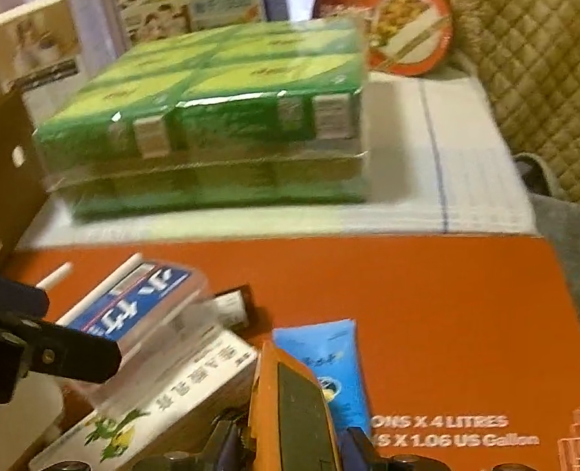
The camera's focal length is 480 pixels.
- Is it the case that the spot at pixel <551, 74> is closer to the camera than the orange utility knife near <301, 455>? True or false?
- false
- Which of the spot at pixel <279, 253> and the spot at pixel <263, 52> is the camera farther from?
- the spot at pixel <263, 52>
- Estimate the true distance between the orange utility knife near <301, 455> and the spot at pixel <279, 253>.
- approx. 22.5 cm
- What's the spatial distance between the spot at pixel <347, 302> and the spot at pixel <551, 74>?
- approx. 52.4 cm
